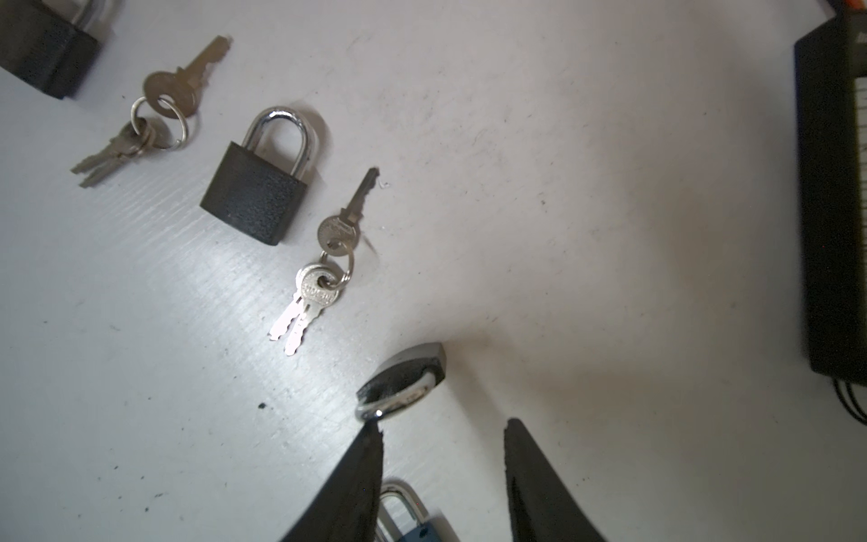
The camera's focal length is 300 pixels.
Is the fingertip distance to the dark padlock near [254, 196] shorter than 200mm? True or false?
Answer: true
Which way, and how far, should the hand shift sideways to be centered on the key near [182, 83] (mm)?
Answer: I'd say 108mm to the left.
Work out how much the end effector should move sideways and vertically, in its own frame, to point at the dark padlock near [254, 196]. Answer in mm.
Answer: The gripper should go 74mm to the left and 55mm up.
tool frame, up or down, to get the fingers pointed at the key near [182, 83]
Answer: In the end effector's frame, the vertical direction toward the key near [182, 83] is up.
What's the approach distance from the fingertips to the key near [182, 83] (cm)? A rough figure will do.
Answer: Around 8cm forward.
